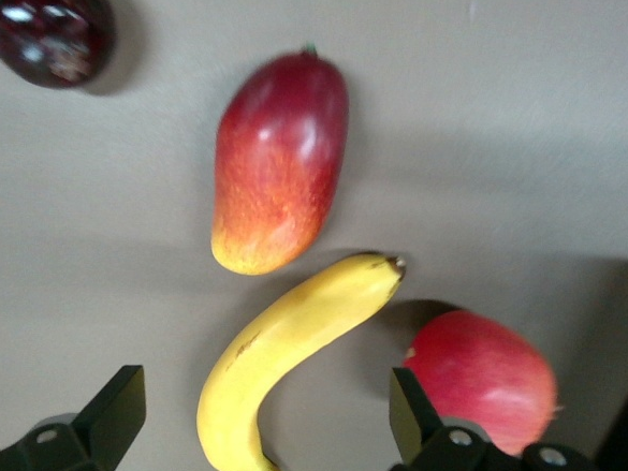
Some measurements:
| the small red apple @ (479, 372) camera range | 20.5 cm |
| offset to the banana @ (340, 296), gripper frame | right by 3.7 cm, up by 2.0 cm, forward by 7.2 cm |
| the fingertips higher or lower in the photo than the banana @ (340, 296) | lower |
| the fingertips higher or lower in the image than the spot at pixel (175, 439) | higher |
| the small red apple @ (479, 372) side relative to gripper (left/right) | right |
